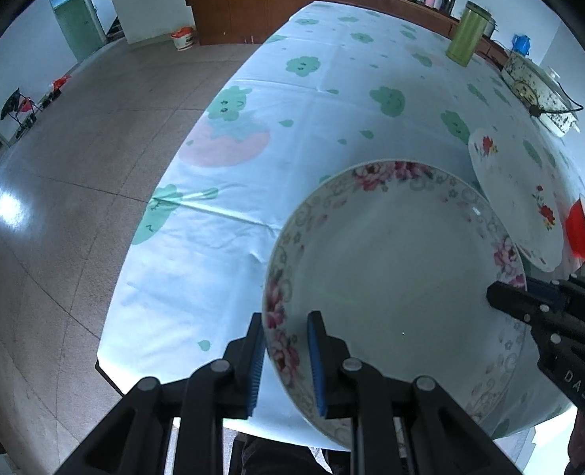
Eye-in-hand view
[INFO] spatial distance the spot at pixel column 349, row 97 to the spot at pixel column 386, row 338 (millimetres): 244
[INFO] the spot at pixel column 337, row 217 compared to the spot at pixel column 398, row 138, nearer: spot at pixel column 337, row 217
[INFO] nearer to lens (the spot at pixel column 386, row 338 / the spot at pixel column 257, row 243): spot at pixel column 386, row 338
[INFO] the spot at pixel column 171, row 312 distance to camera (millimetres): 146
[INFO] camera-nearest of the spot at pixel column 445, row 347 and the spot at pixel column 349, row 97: spot at pixel column 445, row 347
